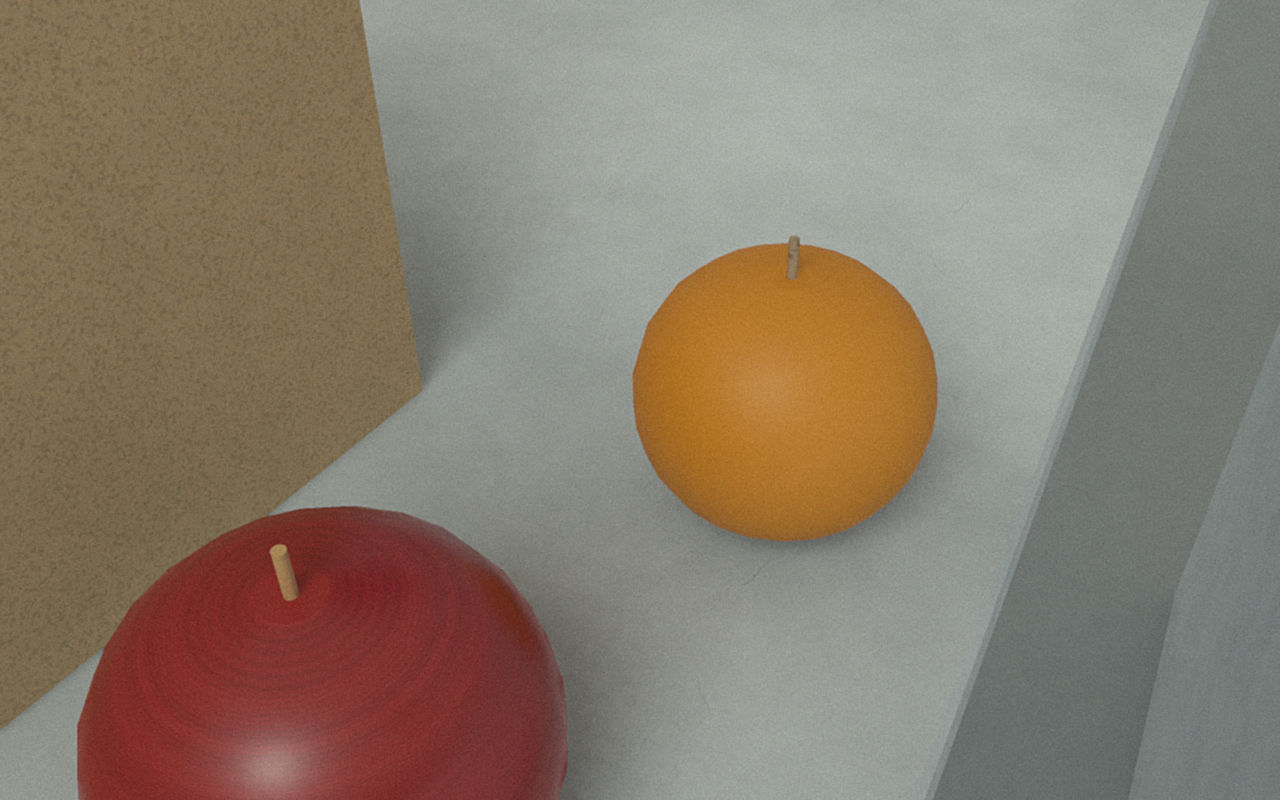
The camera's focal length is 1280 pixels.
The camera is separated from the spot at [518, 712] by 0.208 m.
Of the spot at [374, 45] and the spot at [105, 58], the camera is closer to the spot at [105, 58].
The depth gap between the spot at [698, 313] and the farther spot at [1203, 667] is 0.737 m.
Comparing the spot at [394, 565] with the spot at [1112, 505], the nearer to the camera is the spot at [394, 565].
